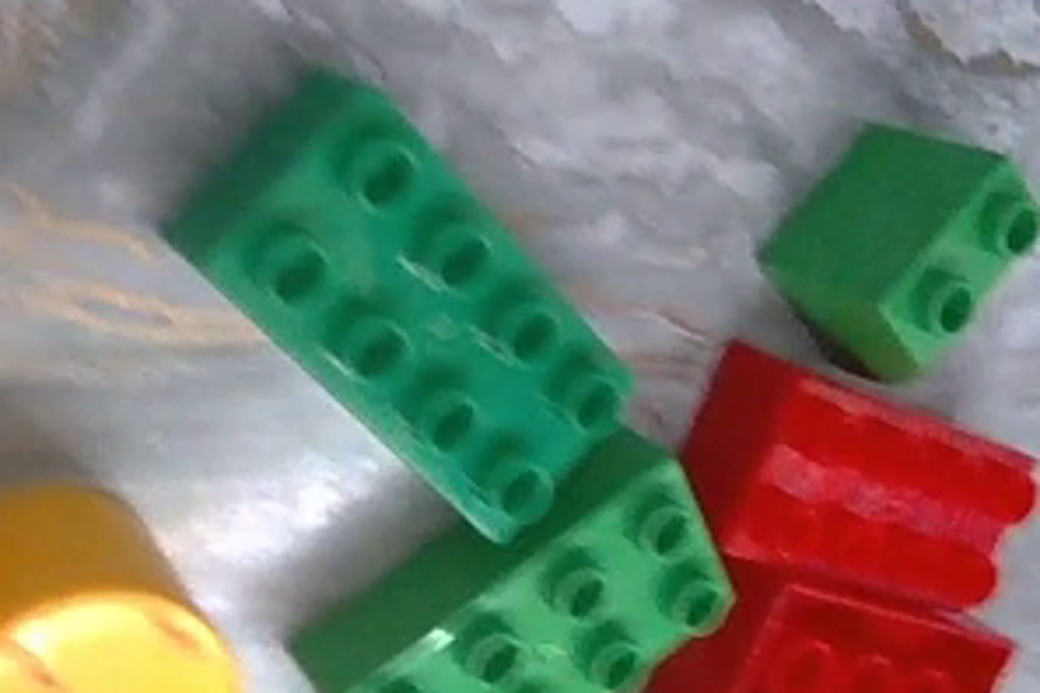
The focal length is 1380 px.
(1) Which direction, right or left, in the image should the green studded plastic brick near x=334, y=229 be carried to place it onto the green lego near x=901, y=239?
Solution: right
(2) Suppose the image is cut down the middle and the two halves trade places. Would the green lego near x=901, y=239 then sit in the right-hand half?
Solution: no
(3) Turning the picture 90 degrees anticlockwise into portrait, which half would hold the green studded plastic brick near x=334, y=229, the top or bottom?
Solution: bottom
